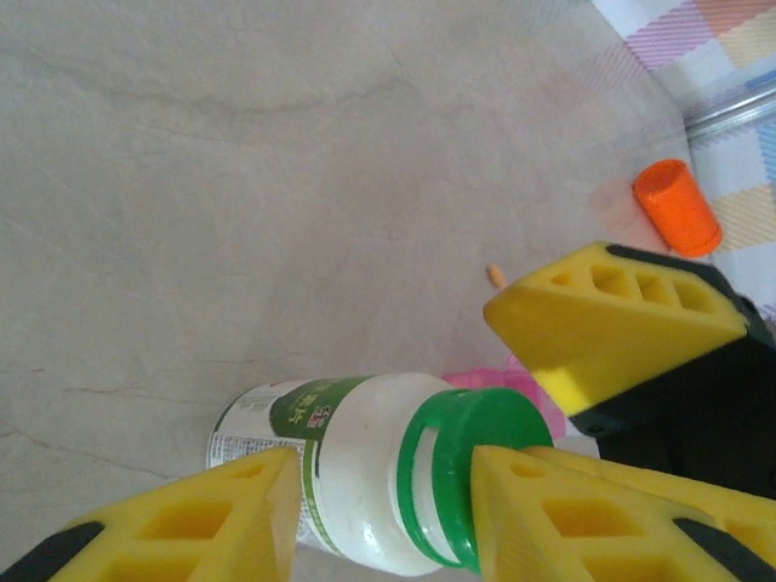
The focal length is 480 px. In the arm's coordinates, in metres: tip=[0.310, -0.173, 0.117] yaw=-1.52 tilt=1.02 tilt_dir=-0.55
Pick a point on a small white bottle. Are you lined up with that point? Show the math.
Small white bottle: pixel (365, 466)
Where the gripper would land if lowered straight down: (188, 465)
Gap right in the image ≈ 0.012 m
Gap up in the image ≈ 0.001 m
Image right, in the arm's axes = (cos(yaw), sin(yaw)) = (cos(-1.52), sin(-1.52)) = (0.051, -0.999)
Image up, in the arm's axes = (-sin(yaw), cos(yaw)) = (0.999, 0.051)
Move = gap right × image right + gap up × image up = 0.012 × (0.051, -0.999) + 0.001 × (0.999, 0.051) = (0.002, -0.012) m
Goal = tip + move = (0.310, -0.173) + (0.002, -0.012) = (0.312, -0.185) m
Distance to move = √(0.002² + (-0.012)²) = 0.012 m
Lined up (within 0.02 m)? 0.012 < 0.02, so yes
